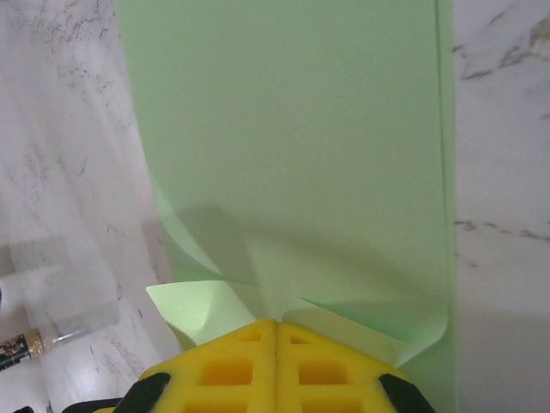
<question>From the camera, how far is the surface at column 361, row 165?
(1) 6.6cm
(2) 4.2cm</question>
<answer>(1) 6.6cm</answer>
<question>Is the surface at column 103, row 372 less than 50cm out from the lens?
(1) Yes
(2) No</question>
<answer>(1) Yes</answer>
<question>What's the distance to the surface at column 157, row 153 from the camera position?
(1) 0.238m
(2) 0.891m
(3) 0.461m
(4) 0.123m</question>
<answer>(4) 0.123m</answer>
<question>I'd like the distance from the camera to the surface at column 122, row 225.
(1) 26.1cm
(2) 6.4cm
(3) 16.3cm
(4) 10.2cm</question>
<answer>(3) 16.3cm</answer>
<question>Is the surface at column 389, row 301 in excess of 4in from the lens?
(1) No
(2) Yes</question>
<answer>(1) No</answer>
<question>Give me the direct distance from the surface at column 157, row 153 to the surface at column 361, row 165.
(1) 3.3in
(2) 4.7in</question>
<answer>(1) 3.3in</answer>
